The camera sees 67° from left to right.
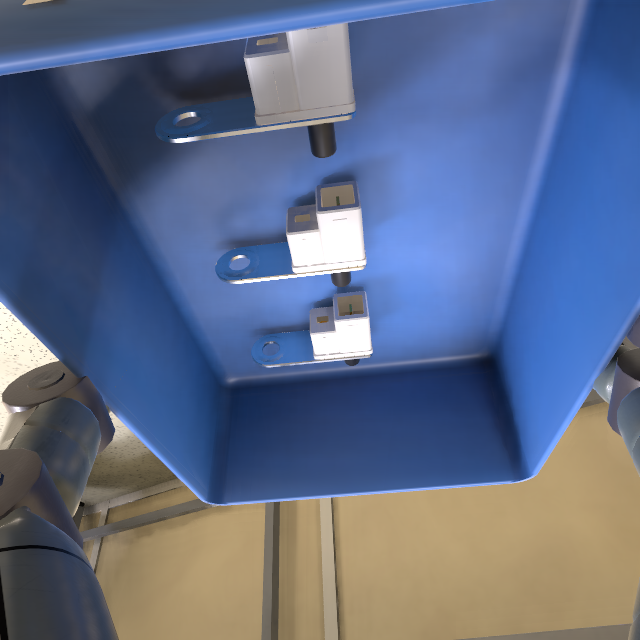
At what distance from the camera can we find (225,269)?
0.140 m

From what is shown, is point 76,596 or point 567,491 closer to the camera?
point 76,596

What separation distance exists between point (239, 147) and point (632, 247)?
9.1 centimetres

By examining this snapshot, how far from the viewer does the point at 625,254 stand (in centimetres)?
9.6

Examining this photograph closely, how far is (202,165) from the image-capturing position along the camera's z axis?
126 mm

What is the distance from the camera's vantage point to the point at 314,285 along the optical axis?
6.45 inches

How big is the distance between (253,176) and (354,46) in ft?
0.134

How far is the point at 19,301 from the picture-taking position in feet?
0.290

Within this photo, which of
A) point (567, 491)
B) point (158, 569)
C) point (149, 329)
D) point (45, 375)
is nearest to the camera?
point (45, 375)

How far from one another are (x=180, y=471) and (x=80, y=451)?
63 millimetres

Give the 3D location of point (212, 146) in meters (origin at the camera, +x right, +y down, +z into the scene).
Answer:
(-0.027, -0.044, 0.122)

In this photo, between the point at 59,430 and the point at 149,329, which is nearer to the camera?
the point at 59,430

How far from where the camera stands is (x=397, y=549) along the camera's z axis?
155.6 centimetres

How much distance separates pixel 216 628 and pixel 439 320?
2000mm

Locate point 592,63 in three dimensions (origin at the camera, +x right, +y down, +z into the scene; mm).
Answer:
(57, -53, 100)

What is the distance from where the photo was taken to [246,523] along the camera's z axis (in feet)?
6.361

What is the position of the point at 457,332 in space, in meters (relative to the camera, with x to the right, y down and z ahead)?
(0.054, 0.005, 0.188)

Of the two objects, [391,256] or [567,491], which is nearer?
[391,256]

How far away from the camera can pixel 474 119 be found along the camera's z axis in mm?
118

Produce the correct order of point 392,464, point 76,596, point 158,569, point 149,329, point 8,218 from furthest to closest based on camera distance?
point 158,569
point 392,464
point 149,329
point 8,218
point 76,596

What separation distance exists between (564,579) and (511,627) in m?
0.191

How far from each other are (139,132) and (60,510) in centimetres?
8.6

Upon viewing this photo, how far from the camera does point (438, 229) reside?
5.75 inches
